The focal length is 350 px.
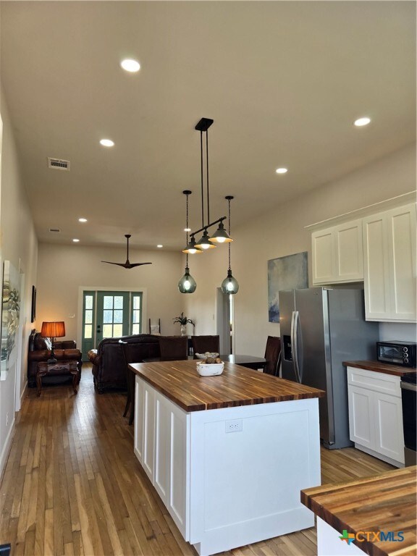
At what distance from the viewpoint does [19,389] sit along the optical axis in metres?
5.02

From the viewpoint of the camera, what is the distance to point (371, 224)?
3717 millimetres

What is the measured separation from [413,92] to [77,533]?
4.10m

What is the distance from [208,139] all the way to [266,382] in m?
2.45

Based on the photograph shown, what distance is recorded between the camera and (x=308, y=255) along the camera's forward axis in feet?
17.1

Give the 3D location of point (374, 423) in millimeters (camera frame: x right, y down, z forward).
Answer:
(1633, 1427, 3439)

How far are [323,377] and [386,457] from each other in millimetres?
903

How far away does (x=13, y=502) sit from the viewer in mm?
2650

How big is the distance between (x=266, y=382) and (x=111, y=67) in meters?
2.62

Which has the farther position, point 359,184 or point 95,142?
point 359,184

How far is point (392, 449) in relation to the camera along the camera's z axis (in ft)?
10.6

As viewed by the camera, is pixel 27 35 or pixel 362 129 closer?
pixel 27 35

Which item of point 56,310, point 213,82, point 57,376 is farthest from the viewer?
point 56,310

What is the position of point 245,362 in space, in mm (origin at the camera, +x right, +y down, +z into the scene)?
(497, 1124, 4664)

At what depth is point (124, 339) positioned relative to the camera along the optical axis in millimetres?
5926

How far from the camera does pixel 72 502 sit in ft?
8.74

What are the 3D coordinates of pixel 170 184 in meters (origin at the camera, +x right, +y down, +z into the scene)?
(-0.54, -1.32, 4.94)

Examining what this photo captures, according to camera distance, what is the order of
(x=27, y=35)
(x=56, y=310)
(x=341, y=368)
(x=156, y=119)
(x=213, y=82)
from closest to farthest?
(x=27, y=35), (x=213, y=82), (x=156, y=119), (x=341, y=368), (x=56, y=310)

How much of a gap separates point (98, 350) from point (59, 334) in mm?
2439

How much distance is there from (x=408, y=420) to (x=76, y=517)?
274 cm

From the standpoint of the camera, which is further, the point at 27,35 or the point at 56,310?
the point at 56,310

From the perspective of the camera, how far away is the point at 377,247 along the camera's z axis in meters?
3.63

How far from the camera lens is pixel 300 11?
80.0 inches
